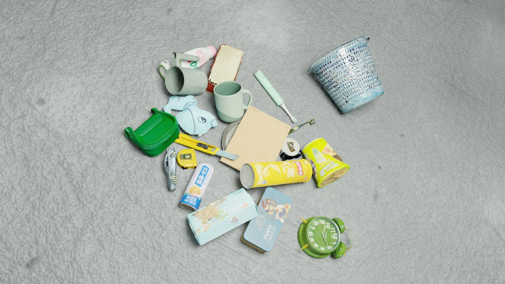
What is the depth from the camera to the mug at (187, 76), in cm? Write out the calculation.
Edges: (164, 78), (207, 78)
True size across the line of sight ≈ 13.0 cm
Apparent size = 207 − 164 = 43 px
Focal length ≈ 360 px
Depth = focal length × true size / apparent size = 360 × 13.0 / 43 = 108.8 cm
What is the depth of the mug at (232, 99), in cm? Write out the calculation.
Edges: (232, 81), (232, 122)
True size across the line of sight ≈ 12.6 cm
Apparent size = 122 − 81 = 41 px
Depth = focal length × true size / apparent size = 360 × 12.6 / 41 = 110.6 cm
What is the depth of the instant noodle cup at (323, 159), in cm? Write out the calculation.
Edges: (312, 141), (335, 180)
True size across the line of sight ≈ 14.1 cm
Apparent size = √((335 − 312)² + (180 − 141)²) = 45 px
Depth = focal length × true size / apparent size = 360 × 14.1 / 45 = 112.8 cm
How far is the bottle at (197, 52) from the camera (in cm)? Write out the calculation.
Edges: (158, 72), (216, 50)
True size across the line of sight ≈ 19.8 cm
Apparent size = √((216 − 158)² + (72 − 50)²) = 62 px
Depth = focal length × true size / apparent size = 360 × 19.8 / 62 = 115.0 cm
